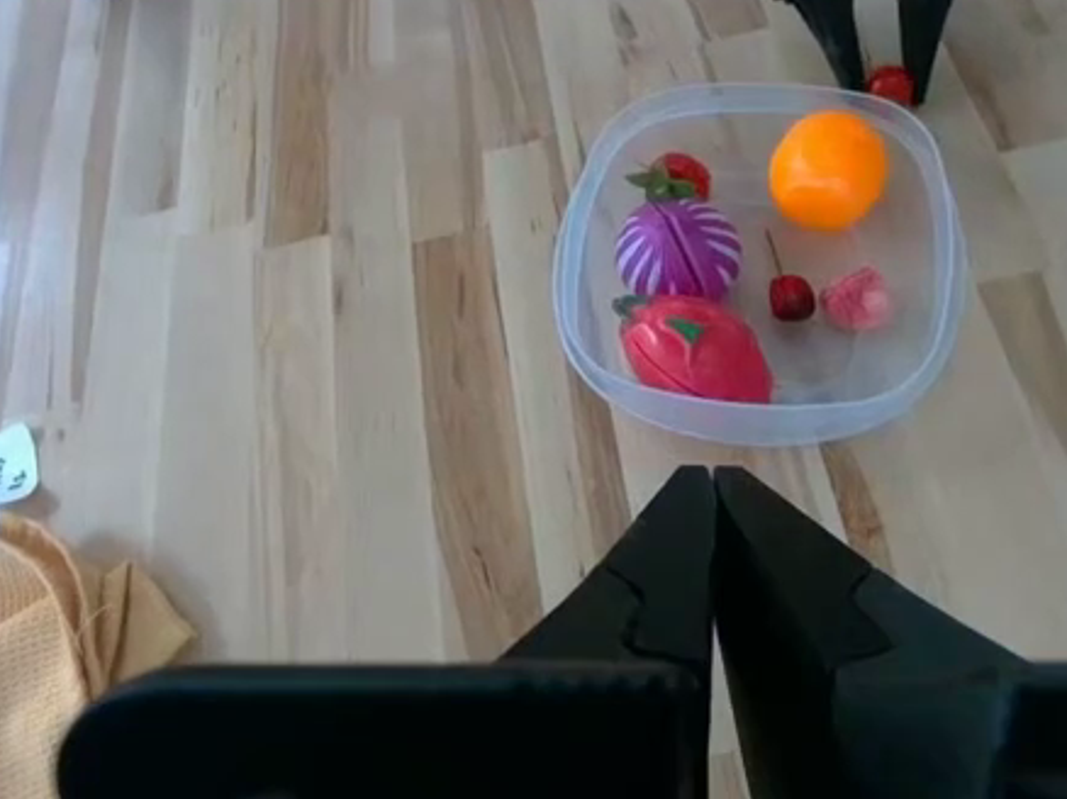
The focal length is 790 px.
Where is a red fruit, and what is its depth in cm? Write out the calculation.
Position in the image: (690, 349)
Opposite edges: (624, 350), (758, 350)
Apparent span = 758 - 624 = 134 px
Physical span ~ 5.8 cm
Distance = focal length * physical span / apparent span = 790 * 5.8 / 134 = 34.2 cm
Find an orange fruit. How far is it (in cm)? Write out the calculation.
Position in the image: (831, 157)
Opposite edges: (791, 220), (865, 123)
Apparent span = sqrt((865 - 791)**2 + (220 - 123)**2) = 122 px
Physical span ~ 5.5 cm
Distance = focal length * physical span / apparent span = 790 * 5.5 / 122 = 35.6 cm
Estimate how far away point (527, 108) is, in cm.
44.5
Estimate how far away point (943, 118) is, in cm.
41.2
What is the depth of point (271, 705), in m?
0.034
